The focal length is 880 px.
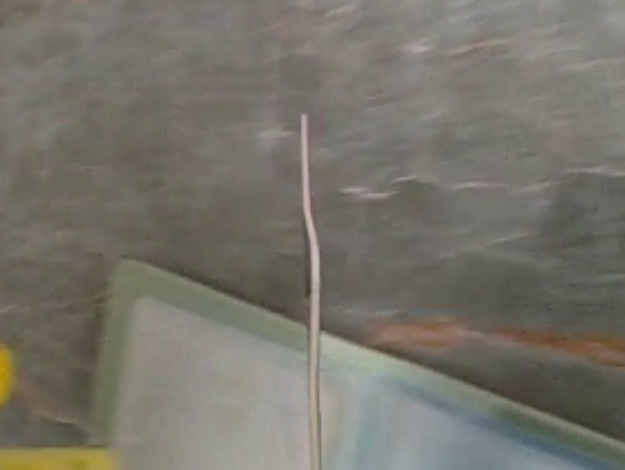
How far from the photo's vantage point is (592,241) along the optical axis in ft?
0.516

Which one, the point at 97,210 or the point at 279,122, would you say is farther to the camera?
the point at 97,210

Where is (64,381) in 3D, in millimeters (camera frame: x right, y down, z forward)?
(-66, 39, 233)

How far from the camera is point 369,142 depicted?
182 mm

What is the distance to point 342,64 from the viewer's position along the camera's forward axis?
0.184 meters

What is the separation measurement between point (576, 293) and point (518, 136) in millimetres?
31

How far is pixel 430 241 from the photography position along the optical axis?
0.573 feet

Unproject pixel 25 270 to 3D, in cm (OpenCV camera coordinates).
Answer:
(-7.8, 1.0, 24.1)

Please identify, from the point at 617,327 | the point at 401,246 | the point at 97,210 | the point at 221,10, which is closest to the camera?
the point at 617,327

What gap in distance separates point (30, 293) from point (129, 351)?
1.54 inches

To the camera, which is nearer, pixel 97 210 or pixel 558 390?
pixel 558 390

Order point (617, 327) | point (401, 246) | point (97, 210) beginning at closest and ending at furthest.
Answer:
1. point (617, 327)
2. point (401, 246)
3. point (97, 210)

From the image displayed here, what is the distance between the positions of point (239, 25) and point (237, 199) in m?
0.039

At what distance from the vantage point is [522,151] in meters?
0.164

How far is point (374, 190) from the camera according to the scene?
0.181 metres

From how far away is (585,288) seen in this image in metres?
0.158

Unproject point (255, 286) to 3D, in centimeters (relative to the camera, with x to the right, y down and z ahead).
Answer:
(-1.3, 1.2, 19.8)

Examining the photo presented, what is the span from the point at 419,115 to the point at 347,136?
0.056 feet

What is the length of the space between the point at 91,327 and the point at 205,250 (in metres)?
0.044

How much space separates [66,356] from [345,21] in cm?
11.6

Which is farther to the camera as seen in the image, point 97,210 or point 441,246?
point 97,210

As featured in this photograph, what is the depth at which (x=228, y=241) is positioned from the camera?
0.202 m

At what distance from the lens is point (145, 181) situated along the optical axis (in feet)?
0.707
